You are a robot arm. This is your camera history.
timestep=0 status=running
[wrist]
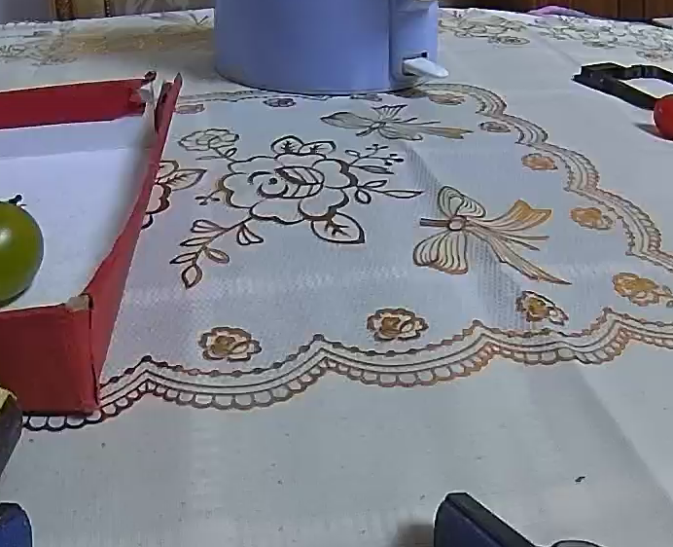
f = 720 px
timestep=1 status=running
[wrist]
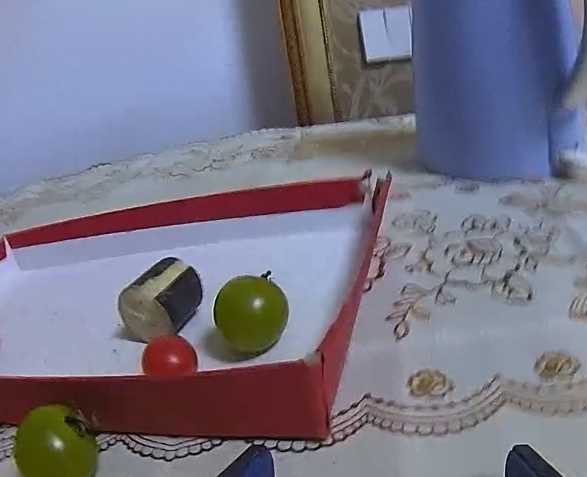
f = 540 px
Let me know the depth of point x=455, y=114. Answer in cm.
40 cm.
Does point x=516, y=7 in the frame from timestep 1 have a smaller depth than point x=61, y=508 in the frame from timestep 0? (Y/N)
N.
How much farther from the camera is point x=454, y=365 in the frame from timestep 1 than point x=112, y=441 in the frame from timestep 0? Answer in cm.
3 cm.
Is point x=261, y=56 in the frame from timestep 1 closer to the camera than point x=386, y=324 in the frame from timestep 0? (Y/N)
N.
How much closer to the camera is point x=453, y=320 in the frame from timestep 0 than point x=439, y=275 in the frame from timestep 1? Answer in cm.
5 cm.
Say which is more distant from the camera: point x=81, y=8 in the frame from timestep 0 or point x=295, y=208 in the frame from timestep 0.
Point x=81, y=8 in the frame from timestep 0.
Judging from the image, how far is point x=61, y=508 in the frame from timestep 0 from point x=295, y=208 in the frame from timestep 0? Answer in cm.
16 cm.
